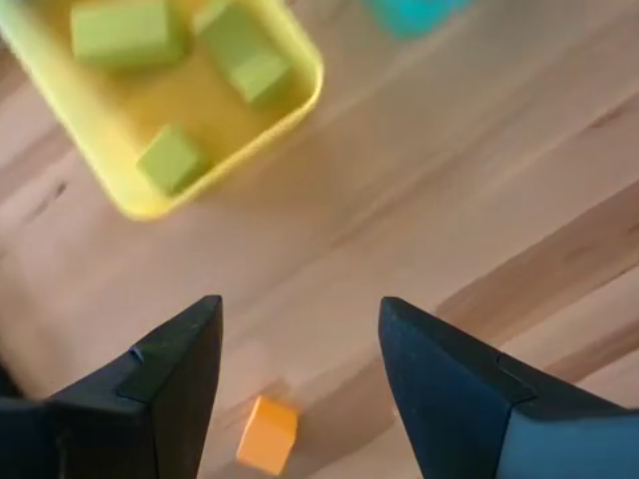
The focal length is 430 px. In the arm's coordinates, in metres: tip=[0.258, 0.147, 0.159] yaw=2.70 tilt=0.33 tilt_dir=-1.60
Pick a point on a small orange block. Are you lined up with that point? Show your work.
Small orange block: pixel (268, 441)
Going straight down, the gripper lands at: (321, 260)
Error right in the picture: about -0.031 m
Error up in the picture: about -0.110 m
Picture right, in the arm's axes = (cos(yaw), sin(yaw)) = (cos(2.70), sin(2.70)) = (-0.904, 0.427)
Picture up, in the arm's axes = (-sin(yaw), cos(yaw)) = (-0.427, -0.904)
Move = error right * picture right + error up * picture up = -0.031 * (-0.904, 0.427) + (-0.110) * (-0.427, -0.904) = (0.075, 0.086) m
New position = tip + move = (0.258, 0.147) + (0.075, 0.086) = (0.333, 0.233) m
Distance to move = sqrt(0.075^2 + 0.086^2) = 0.114 m
Lined up (within 0.02 m)? 0.114 >= 0.02, so no
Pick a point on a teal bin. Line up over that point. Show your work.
Teal bin: pixel (409, 21)
Going straight down, the gripper lands at: (321, 260)
Error right in the picture: about 0.048 m
Error up in the picture: about 0.133 m
Picture right, in the arm's axes = (cos(yaw), sin(yaw)) = (cos(2.70), sin(2.70)) = (-0.904, 0.427)
Picture up, in the arm's axes = (-sin(yaw), cos(yaw)) = (-0.427, -0.904)
Move = error right * picture right + error up * picture up = 0.048 * (-0.904, 0.427) + 0.133 * (-0.427, -0.904) = (-0.100, -0.100) m
New position = tip + move = (0.258, 0.147) + (-0.100, -0.100) = (0.158, 0.047) m
Distance to move = sqrt((-0.100)^2 + (-0.100)^2) = 0.141 m
Already lined up (within 0.02 m)? 0.141 >= 0.02, so no
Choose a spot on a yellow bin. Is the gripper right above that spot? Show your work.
Yellow bin: pixel (113, 108)
Going straight down, the gripper lands at: (321, 260)
Error right in the picture: about -0.138 m
Error up in the picture: about 0.101 m
Picture right, in the arm's axes = (cos(yaw), sin(yaw)) = (cos(2.70), sin(2.70)) = (-0.904, 0.427)
Picture up, in the arm's axes = (-sin(yaw), cos(yaw)) = (-0.427, -0.904)
Move = error right * picture right + error up * picture up = -0.138 * (-0.904, 0.427) + 0.101 * (-0.427, -0.904) = (0.082, -0.150) m
New position = tip + move = (0.258, 0.147) + (0.082, -0.150) = (0.340, -0.003) m
Distance to move = sqrt(0.082^2 + (-0.150)^2) = 0.171 m
Lined up (within 0.02 m)? 0.171 >= 0.02, so no
